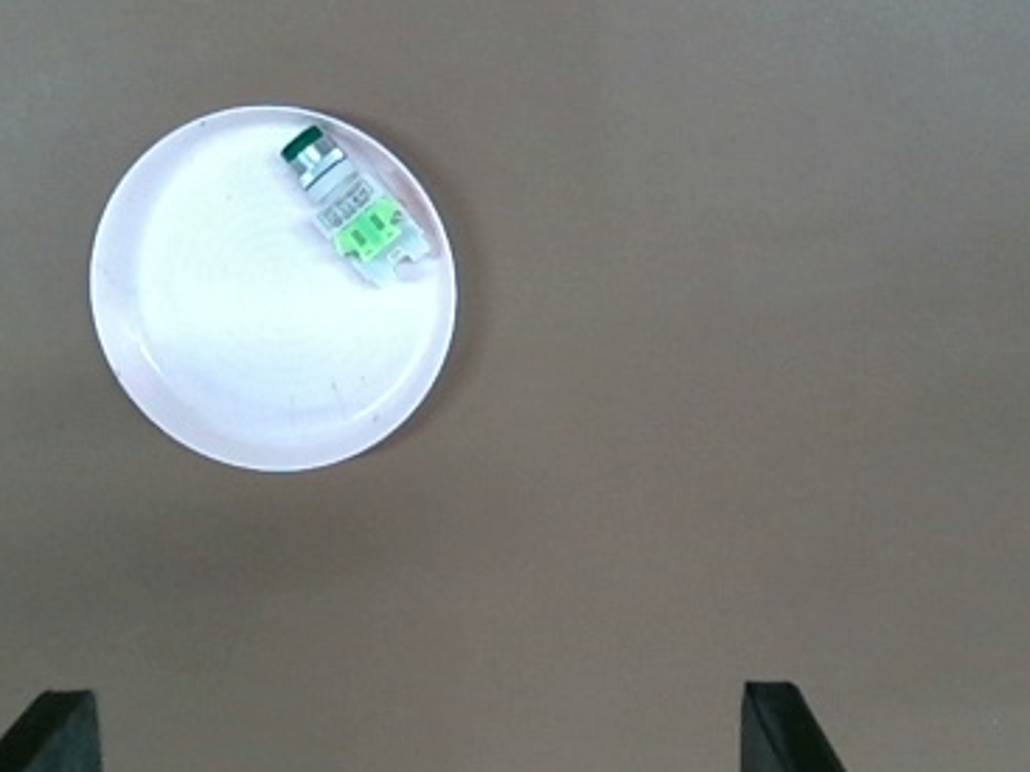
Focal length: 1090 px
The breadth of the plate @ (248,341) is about 19 cm.
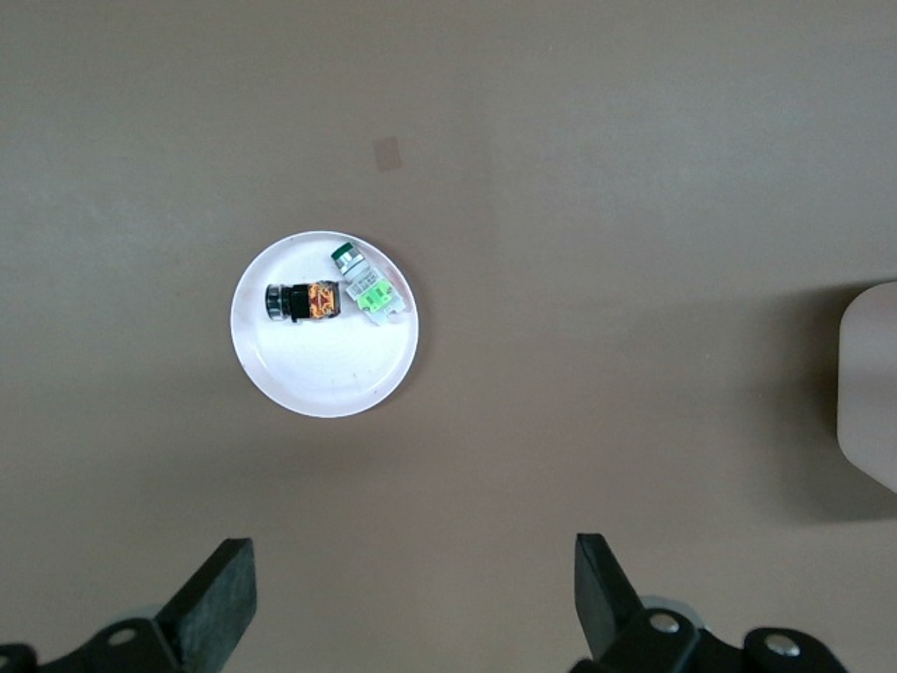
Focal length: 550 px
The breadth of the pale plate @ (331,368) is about 19 cm.
